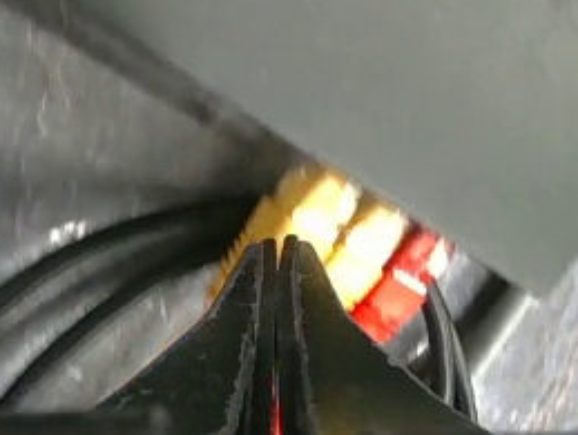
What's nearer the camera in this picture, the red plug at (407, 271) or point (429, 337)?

The red plug at (407, 271)

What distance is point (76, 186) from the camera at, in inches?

Approx. 5.9 in

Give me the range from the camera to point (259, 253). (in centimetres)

Approx. 13.6 cm

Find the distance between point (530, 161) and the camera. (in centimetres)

Approx. 16.1 cm

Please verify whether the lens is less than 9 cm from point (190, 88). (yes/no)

No

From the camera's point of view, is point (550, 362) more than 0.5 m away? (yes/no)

No

